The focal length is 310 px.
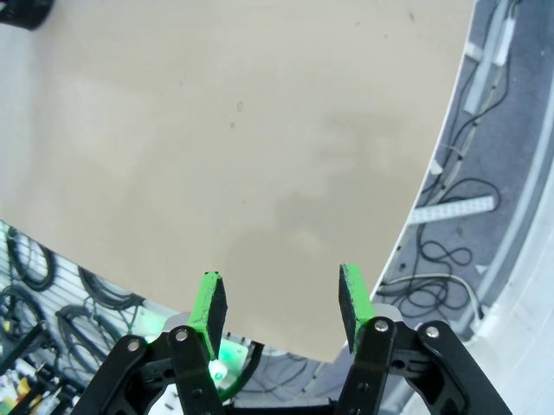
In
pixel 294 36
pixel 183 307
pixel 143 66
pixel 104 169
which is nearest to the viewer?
pixel 294 36

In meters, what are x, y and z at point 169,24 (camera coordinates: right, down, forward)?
(-0.131, -0.229, 0.316)

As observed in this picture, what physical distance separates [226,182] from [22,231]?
0.394 meters

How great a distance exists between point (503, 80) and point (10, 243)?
1.869 metres

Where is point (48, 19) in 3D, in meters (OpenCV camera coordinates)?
(-0.354, -0.301, 0.322)

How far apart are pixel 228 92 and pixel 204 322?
0.941ft

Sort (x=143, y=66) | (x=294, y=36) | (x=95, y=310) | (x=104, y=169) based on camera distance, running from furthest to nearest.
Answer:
(x=95, y=310), (x=104, y=169), (x=143, y=66), (x=294, y=36)

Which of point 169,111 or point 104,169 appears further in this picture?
point 104,169

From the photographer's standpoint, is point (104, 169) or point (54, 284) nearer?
point (104, 169)

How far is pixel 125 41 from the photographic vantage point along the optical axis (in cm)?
32.6

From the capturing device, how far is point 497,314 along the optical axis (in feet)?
3.824

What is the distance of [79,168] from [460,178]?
52.73 inches

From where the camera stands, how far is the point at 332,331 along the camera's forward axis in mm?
394

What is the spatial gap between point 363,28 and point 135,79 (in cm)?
27.6

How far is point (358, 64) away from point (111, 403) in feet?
1.155

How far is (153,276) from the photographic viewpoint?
402 millimetres

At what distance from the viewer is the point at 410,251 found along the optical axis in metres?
1.287

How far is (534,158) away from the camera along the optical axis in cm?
110.1

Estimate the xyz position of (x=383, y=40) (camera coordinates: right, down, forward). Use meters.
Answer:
(0.118, -0.193, 0.299)

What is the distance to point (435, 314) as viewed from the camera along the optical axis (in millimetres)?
1343

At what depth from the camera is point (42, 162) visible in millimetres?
379

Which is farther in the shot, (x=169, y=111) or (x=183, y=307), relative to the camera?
(x=183, y=307)

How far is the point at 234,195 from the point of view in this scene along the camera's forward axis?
0.361 meters
